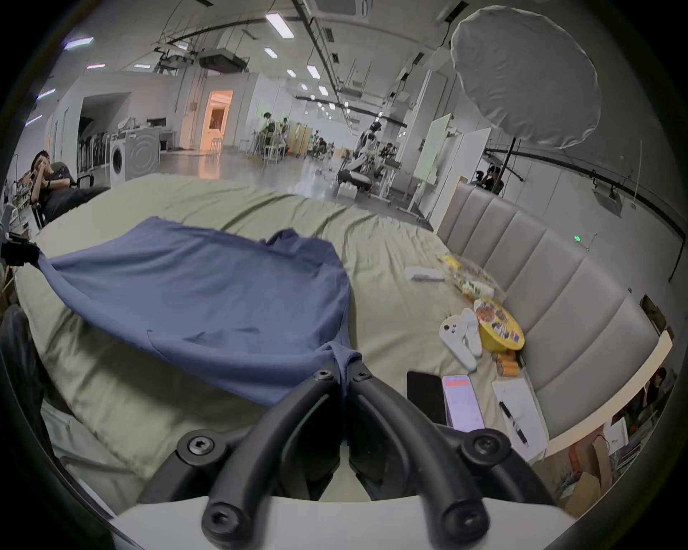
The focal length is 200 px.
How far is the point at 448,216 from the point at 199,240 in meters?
1.101

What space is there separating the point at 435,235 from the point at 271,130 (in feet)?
19.554

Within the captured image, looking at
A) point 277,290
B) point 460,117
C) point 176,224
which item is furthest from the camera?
point 460,117

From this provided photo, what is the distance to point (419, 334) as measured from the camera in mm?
413

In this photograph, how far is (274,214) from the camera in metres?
0.700

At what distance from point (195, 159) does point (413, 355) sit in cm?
621.3

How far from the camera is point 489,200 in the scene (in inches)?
26.41

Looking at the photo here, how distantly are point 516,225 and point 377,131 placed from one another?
3.936m

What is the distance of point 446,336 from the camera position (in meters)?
0.406

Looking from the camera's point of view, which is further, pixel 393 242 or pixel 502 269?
pixel 393 242

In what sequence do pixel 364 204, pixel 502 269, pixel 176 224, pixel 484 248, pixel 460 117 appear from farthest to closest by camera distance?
pixel 460 117, pixel 364 204, pixel 484 248, pixel 502 269, pixel 176 224

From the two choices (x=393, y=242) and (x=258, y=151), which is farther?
(x=258, y=151)

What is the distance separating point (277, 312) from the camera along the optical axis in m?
0.359

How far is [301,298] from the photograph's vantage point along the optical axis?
0.406 metres

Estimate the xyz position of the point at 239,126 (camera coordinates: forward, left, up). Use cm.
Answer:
(494.3, 343.9, 489.9)

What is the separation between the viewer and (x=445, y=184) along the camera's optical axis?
2.879 metres

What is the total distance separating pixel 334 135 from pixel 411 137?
107.26 inches

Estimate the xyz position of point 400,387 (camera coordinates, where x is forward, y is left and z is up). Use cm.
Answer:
(29.6, -9.3, -18.7)

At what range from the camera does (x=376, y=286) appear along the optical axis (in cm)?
51.0

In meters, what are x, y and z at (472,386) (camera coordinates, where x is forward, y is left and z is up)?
(0.315, -0.257, -0.223)

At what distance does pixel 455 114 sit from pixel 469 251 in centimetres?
659.2

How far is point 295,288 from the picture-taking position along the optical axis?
1.390 feet
